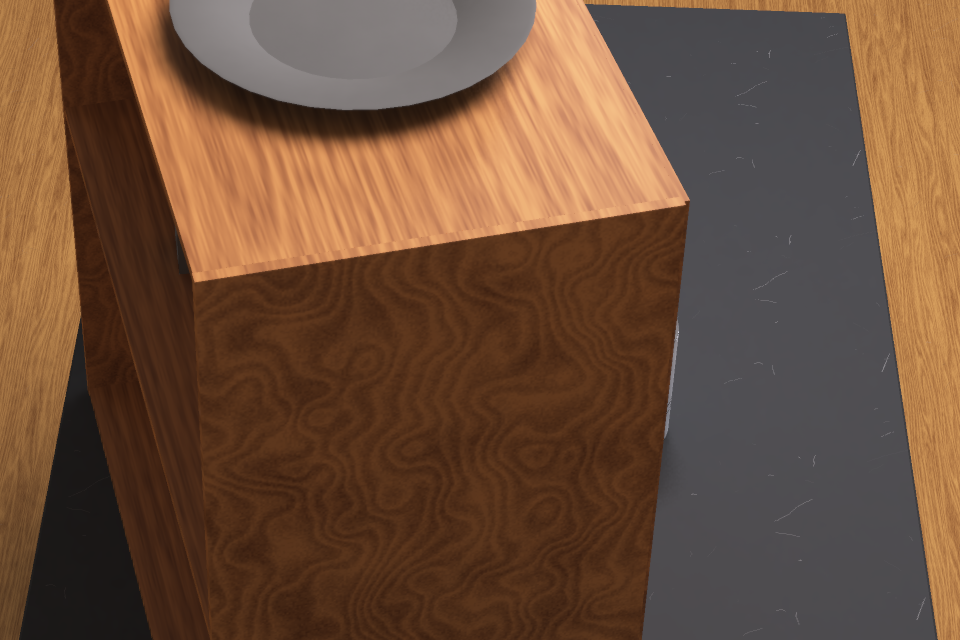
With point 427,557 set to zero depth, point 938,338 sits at 1.56 metres.
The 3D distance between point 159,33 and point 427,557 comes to 0.33 metres.
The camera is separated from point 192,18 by 1.49 metres.
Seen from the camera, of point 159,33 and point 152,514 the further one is point 152,514.
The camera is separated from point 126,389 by 2.07 metres.
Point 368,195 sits 1.40 metres from the camera.
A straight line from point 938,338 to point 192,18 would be 1.75 metres long.
